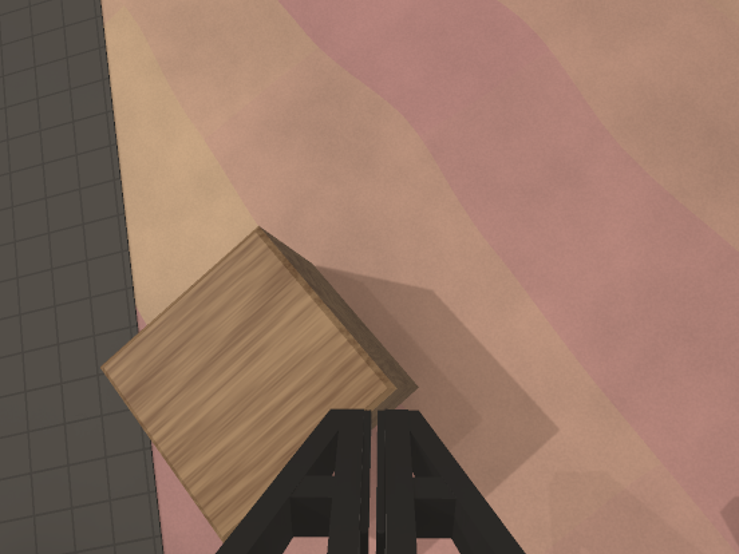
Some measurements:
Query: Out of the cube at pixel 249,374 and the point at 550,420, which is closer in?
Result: the cube at pixel 249,374
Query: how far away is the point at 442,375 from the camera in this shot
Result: 186 mm
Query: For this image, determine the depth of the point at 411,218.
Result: 197 mm
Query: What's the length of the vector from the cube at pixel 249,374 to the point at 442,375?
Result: 67 mm
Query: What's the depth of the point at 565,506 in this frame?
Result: 174 mm
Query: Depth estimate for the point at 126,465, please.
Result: 199 mm
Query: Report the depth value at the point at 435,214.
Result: 195 mm
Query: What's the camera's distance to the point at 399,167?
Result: 200 mm
